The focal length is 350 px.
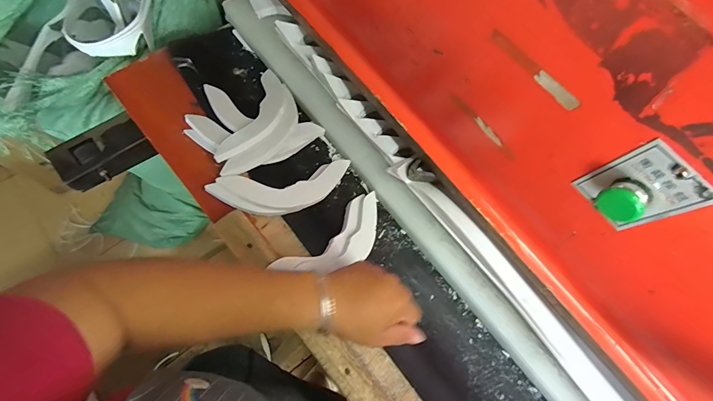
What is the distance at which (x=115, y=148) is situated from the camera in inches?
20.83

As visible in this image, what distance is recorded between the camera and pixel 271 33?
583 millimetres

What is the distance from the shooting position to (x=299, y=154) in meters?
0.554

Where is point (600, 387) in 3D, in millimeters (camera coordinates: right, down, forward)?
(317, 244, 454)

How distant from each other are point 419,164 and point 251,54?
350mm

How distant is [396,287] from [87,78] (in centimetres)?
58.1

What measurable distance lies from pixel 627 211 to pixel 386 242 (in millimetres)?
305

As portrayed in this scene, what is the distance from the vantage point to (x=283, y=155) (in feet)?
1.738

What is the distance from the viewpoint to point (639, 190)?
288 millimetres

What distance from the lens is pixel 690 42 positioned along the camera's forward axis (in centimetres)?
21.0

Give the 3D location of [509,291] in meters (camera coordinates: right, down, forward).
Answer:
(0.211, 0.126, 0.480)

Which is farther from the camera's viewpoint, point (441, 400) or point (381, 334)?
point (441, 400)

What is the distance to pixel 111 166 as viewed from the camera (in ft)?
1.774

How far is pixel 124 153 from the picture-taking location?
1.762 ft

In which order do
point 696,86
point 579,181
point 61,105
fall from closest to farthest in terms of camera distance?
point 696,86 < point 579,181 < point 61,105

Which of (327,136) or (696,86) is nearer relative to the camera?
(696,86)

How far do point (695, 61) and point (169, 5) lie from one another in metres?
0.657

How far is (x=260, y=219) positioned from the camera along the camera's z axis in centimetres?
49.7

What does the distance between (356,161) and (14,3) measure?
0.531 meters

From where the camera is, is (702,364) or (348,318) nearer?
(348,318)

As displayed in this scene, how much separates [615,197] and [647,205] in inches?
1.12

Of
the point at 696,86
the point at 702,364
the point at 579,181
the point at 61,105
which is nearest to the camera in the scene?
the point at 696,86

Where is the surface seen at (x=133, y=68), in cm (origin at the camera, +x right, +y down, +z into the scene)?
(-35.1, -20.8, 54.8)
